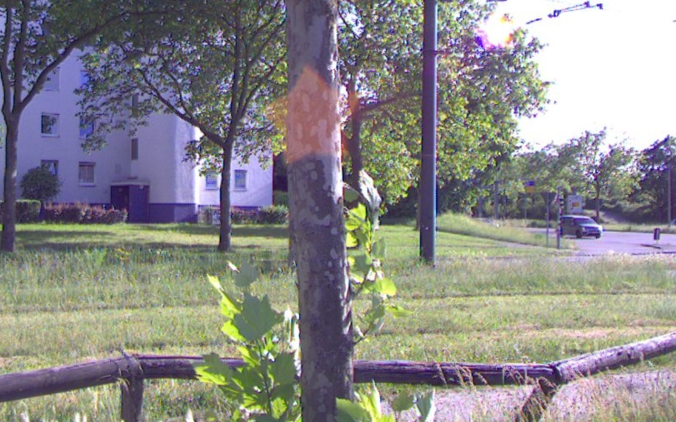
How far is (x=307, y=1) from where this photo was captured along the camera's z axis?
109 inches

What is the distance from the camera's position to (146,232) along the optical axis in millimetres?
35308

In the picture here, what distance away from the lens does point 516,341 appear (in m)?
8.42

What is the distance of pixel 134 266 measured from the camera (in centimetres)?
1527

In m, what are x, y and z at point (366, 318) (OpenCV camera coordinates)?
(0.31, 1.26, 10.34)

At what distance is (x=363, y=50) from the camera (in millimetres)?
31883

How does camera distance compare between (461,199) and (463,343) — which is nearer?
(463,343)

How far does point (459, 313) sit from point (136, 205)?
4051 centimetres

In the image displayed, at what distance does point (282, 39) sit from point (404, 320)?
305 inches

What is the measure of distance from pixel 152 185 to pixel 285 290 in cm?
4777

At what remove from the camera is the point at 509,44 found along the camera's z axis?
32.1 meters

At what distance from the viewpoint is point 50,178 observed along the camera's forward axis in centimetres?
4478

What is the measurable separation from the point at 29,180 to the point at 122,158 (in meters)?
8.39

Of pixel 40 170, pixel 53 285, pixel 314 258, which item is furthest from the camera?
pixel 40 170

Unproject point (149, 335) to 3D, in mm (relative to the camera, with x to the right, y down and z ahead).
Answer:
(-1920, 1230, 8248)

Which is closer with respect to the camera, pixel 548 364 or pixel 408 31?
pixel 548 364

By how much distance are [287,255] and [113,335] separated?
569 centimetres

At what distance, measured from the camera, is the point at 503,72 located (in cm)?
3203

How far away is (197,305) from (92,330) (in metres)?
3.03

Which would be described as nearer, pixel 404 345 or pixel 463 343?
pixel 404 345

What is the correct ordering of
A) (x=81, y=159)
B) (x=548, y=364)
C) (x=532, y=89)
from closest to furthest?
(x=548, y=364)
(x=532, y=89)
(x=81, y=159)

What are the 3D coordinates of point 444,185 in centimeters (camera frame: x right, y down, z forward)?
(820, -203, 6906)

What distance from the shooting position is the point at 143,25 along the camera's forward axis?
92.3ft
